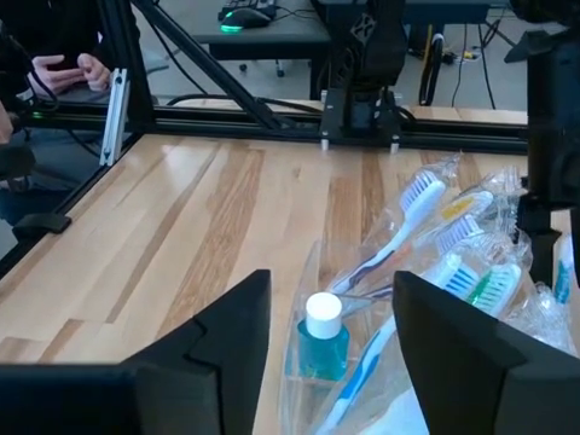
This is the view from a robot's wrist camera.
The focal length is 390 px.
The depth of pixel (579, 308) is 14.0 inches.
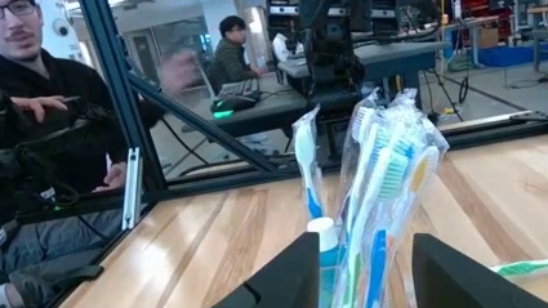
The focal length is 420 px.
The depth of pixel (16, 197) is 32.5 inches.
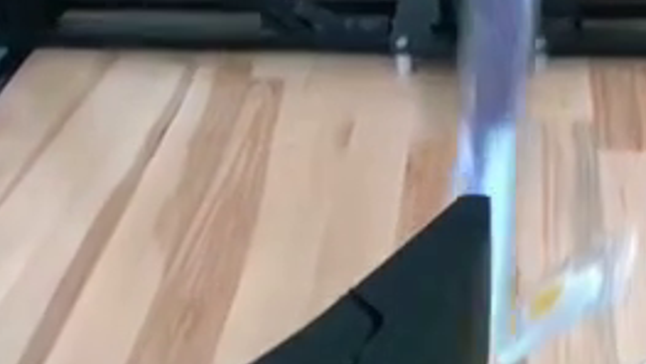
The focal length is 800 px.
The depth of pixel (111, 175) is 22.4 inches.
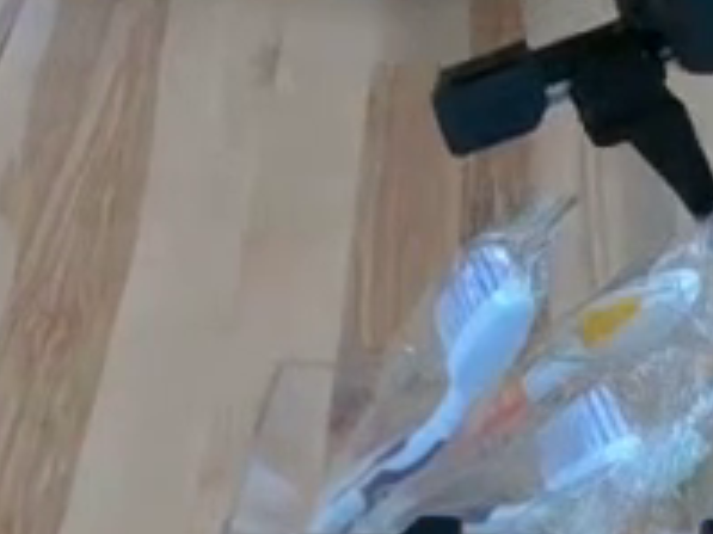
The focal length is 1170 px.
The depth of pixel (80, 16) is 22.8 inches.
